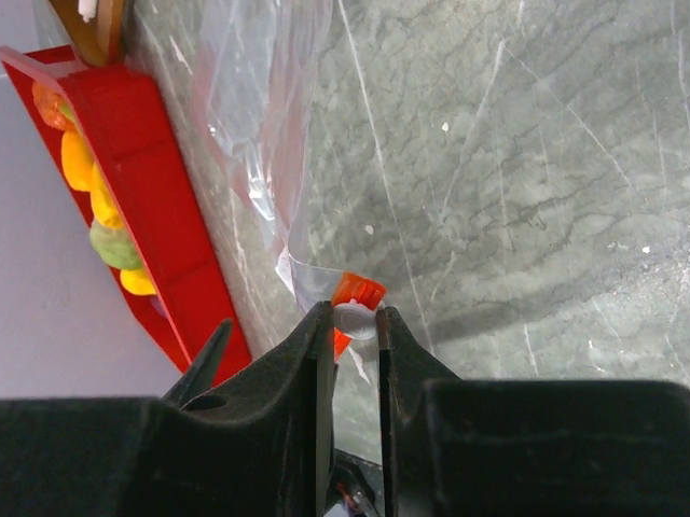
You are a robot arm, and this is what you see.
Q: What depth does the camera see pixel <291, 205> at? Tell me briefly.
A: Looks like 35.5 cm.
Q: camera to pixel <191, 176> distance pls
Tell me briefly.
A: 49.6 cm from the camera.
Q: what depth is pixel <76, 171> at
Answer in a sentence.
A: I'd estimate 62.0 cm.
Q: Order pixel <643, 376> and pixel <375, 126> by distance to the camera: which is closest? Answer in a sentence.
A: Pixel <643, 376> is in front.
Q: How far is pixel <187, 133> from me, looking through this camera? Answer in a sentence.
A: I'd estimate 45.1 cm.
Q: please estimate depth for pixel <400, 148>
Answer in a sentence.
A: It's 23.4 cm away.
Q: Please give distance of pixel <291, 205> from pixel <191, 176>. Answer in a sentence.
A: I'd say 19.0 cm.
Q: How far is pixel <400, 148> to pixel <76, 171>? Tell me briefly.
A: Looks like 53.9 cm.
